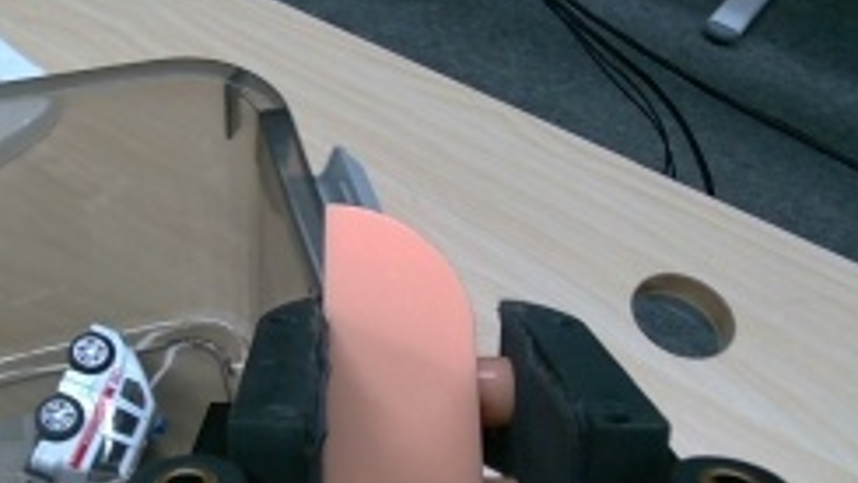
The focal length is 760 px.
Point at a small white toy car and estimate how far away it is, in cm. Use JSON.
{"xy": [89, 400], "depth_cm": 27.8}
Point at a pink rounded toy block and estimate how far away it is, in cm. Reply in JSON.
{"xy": [400, 400], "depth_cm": 9.4}
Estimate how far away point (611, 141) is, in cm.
136.2
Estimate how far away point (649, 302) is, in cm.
38.0
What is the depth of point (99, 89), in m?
0.249
